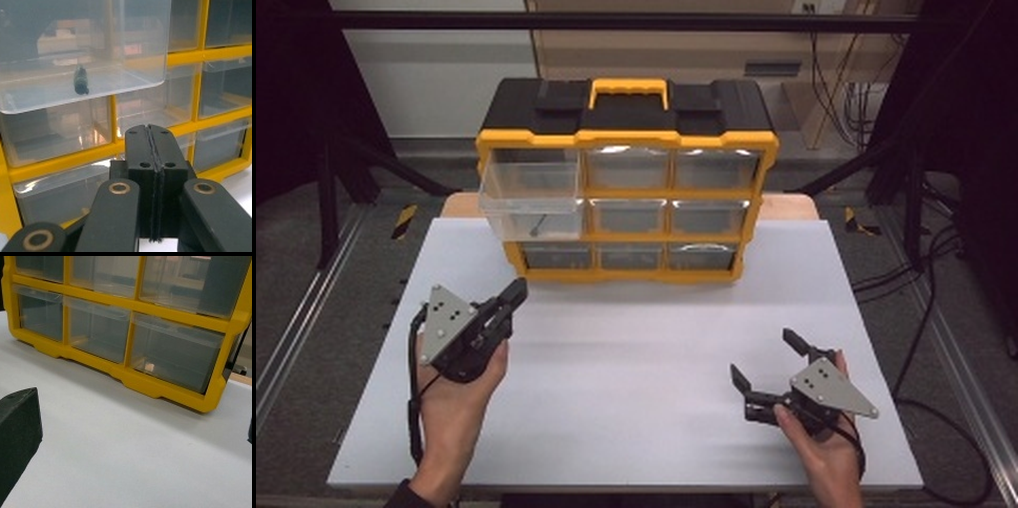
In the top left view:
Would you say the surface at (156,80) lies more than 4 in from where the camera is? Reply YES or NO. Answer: YES
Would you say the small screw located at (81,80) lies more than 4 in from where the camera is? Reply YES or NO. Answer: YES
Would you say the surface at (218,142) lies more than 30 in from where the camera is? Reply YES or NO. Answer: NO
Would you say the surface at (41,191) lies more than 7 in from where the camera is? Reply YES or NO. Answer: YES
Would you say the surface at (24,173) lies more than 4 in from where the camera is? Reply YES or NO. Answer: YES
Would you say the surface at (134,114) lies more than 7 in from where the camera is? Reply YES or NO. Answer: YES
